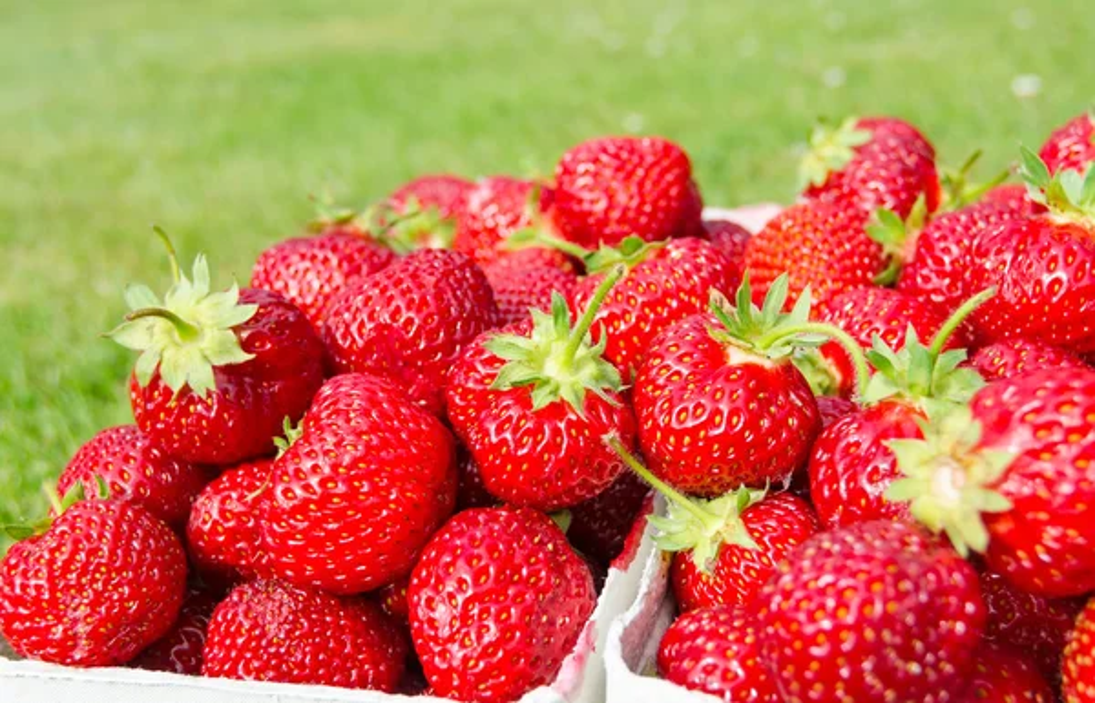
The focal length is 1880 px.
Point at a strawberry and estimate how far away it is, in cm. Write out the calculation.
Location: (541, 408)
Edges: (539, 508), (555, 296)
Size in the image = √((555 − 539)² + (508 − 296)²) = 213 px
Actual size ≈ 3.8 cm
Distance = focal length × actual size / size in the image = 1880 × 3.8 / 213 = 33.5 cm
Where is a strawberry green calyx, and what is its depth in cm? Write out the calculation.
Location: (183, 329)
Edges: (134, 369), (238, 294)
Size in the image = √((238 − 134)² + (369 − 294)²) = 128 px
Actual size ≈ 2.5 cm
Distance = focal length × actual size / size in the image = 1880 × 2.5 / 128 = 36.7 cm
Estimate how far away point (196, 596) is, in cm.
38.0
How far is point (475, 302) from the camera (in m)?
0.383
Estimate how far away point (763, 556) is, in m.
0.329
